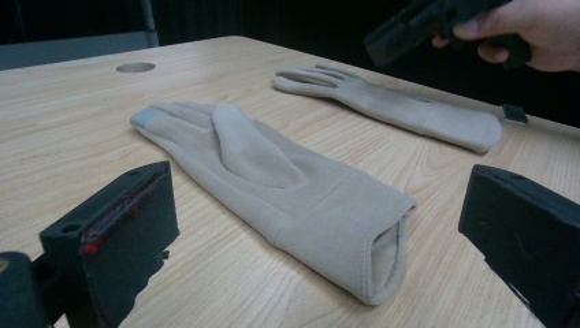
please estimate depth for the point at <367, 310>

about 13.7 cm

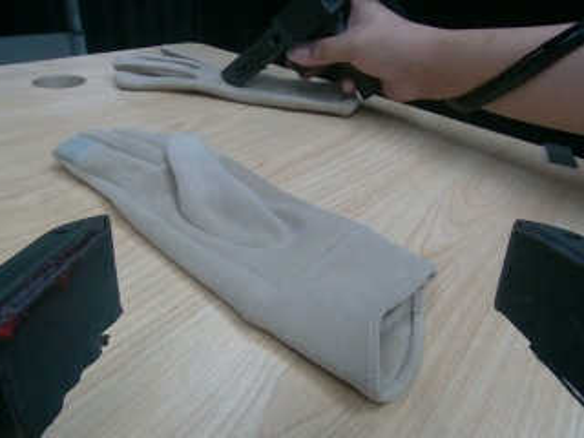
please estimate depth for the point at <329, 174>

about 28.5 cm

